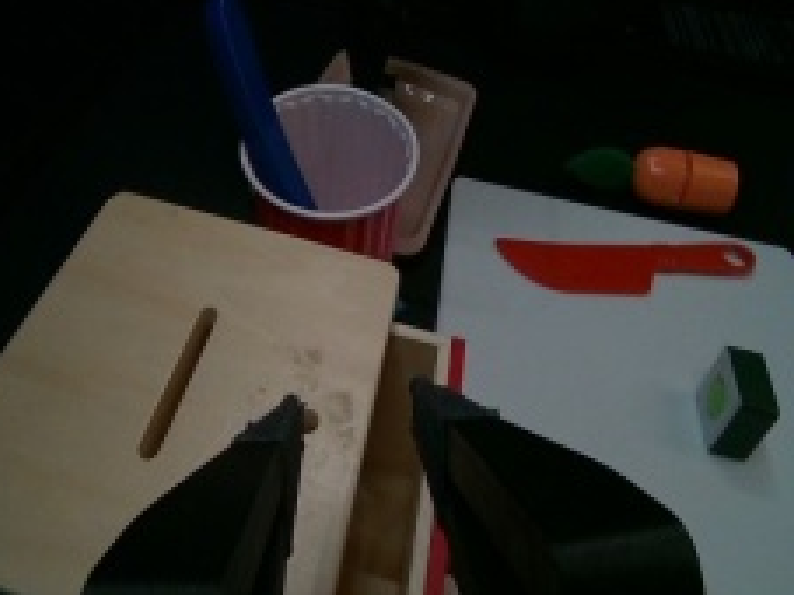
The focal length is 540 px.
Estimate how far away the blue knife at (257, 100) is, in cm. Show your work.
True span ≈ 1.9 cm
Edge pixels: (237, 108), (270, 96)
Span in pixels = √((270 − 237)² + (108 − 96)²) = 35 px
Depth = focal length × true span ÷ span in pixels = 540 × 1.9 ÷ 35 = 29.3 cm
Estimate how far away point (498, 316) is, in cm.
37.1
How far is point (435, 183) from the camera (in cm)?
44.6
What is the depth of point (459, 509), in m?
0.12
